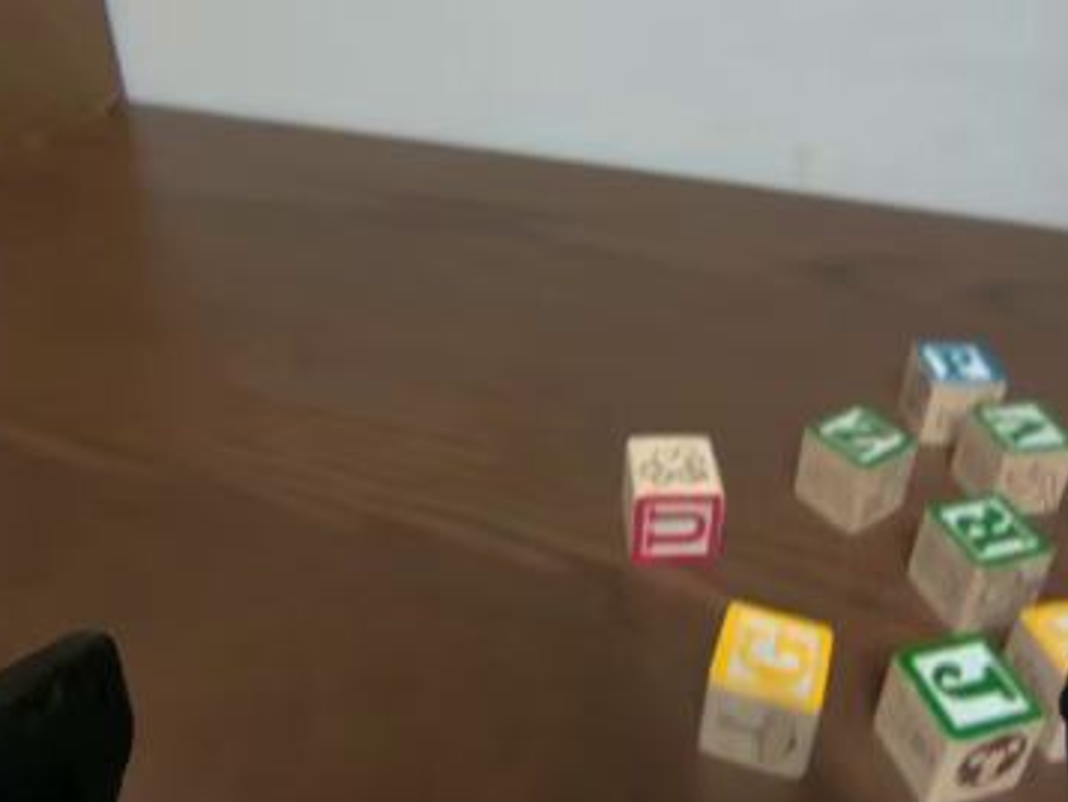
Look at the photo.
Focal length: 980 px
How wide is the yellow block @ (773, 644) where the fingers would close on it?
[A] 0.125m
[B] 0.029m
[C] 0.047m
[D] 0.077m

B

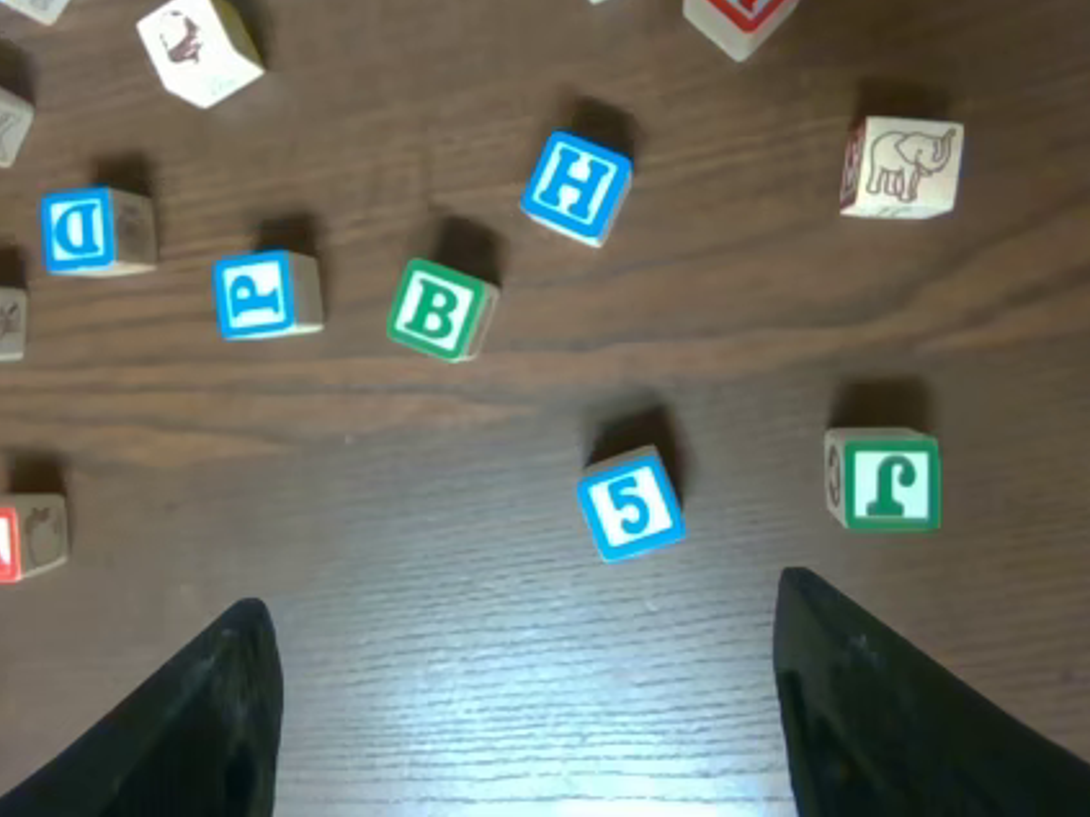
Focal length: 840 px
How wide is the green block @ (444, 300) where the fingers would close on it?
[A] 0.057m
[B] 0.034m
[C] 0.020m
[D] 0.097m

B

